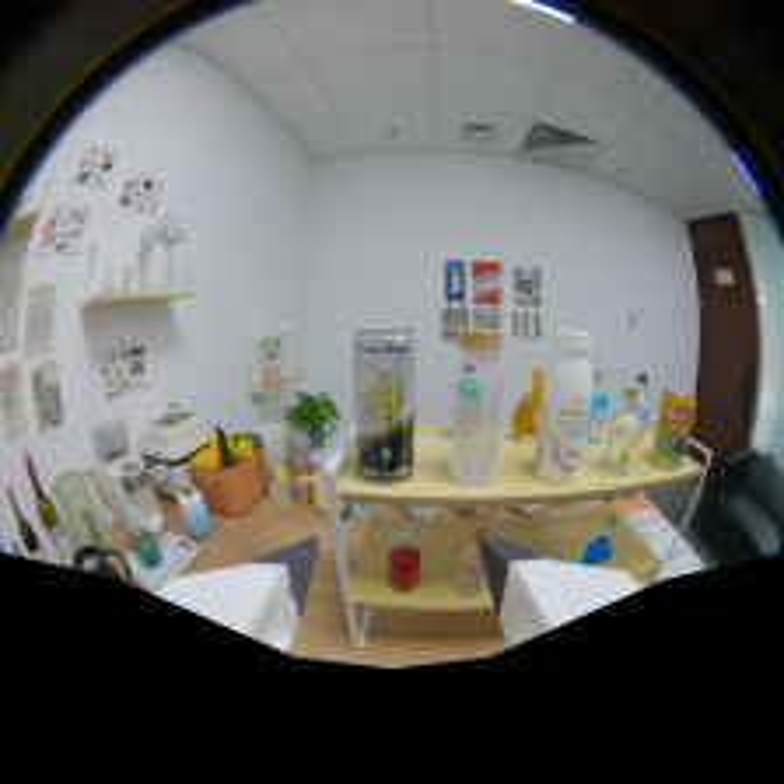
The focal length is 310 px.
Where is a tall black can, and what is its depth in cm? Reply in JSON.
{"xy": [383, 404], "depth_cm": 25.9}
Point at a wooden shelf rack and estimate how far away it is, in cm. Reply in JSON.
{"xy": [509, 488], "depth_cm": 26.7}
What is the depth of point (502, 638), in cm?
35.5
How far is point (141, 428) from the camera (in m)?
0.709
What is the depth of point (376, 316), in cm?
204.2
